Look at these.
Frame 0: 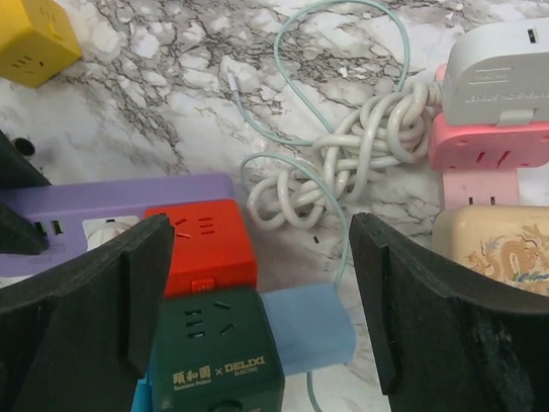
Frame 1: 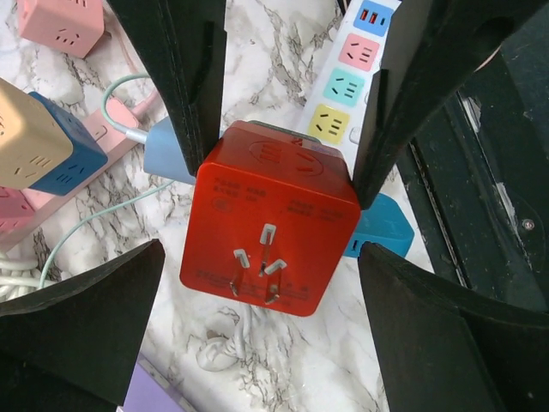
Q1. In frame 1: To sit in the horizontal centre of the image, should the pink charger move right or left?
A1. right

